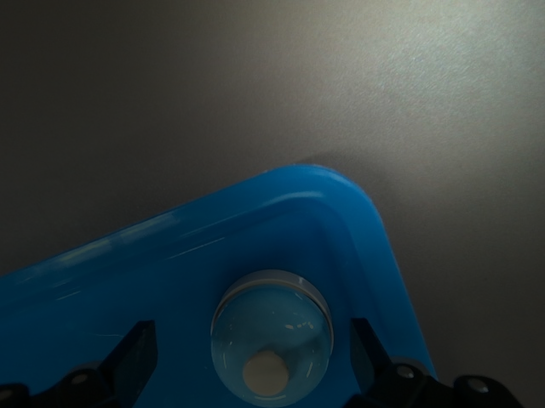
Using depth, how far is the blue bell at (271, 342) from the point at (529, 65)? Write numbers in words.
Eighteen centimetres.
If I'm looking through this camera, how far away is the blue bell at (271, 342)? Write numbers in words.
Fifteen centimetres.
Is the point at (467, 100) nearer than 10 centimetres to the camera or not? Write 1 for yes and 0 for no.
0
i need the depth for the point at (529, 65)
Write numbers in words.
Fifteen centimetres.
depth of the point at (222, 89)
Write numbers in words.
Seventeen centimetres.
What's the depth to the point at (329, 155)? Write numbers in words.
Seventeen centimetres.
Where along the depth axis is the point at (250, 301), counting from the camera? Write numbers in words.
Fifteen centimetres.
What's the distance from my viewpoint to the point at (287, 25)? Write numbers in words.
Sixteen centimetres.
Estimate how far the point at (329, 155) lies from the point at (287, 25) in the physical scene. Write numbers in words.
Seven centimetres.
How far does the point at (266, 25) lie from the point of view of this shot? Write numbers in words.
Sixteen centimetres.
